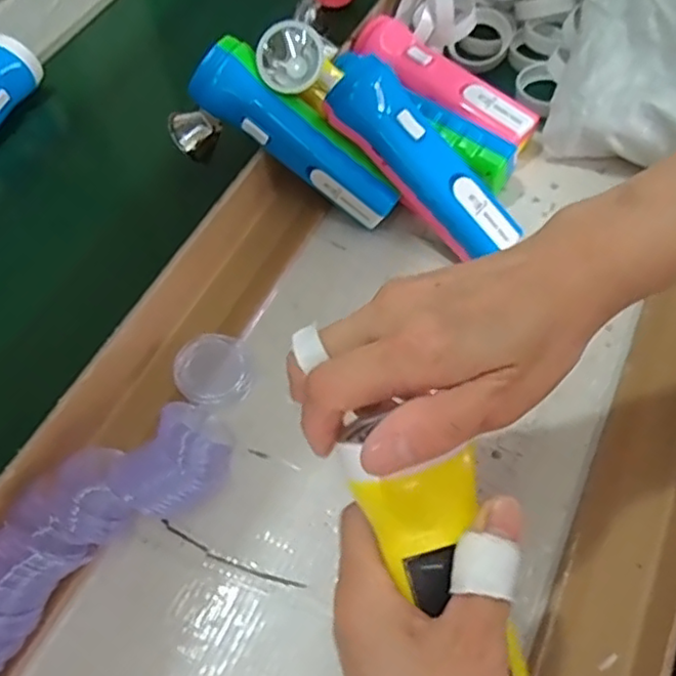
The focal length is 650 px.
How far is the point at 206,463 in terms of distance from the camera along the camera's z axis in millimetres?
363

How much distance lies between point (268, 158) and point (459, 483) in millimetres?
302

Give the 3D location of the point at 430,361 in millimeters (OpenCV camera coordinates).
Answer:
(32, 8, 227)

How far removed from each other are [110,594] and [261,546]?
0.284 feet

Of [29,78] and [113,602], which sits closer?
[113,602]

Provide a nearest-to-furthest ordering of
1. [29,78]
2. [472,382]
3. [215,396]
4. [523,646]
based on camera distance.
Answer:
[472,382], [523,646], [215,396], [29,78]

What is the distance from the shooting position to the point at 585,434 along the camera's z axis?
1.280ft

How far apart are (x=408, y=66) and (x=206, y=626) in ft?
1.39

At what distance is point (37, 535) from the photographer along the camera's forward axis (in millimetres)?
329

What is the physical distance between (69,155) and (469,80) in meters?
0.40

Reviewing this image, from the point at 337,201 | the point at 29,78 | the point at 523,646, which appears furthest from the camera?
the point at 29,78

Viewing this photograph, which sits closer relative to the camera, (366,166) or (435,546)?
(435,546)

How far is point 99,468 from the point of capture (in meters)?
0.36

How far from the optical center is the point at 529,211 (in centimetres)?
48.7

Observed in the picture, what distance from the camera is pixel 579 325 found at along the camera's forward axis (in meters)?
0.24

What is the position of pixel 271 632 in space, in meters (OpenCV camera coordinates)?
(-0.034, 0.153, 0.339)

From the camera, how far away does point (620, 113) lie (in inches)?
18.10

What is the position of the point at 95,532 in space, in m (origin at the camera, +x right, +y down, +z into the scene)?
(-0.126, 0.101, 0.339)

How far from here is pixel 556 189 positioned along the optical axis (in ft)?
1.62

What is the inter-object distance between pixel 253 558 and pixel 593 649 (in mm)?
182

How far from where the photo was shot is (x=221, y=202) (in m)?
0.44

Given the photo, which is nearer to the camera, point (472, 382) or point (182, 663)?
point (472, 382)

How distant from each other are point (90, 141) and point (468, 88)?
40.2cm
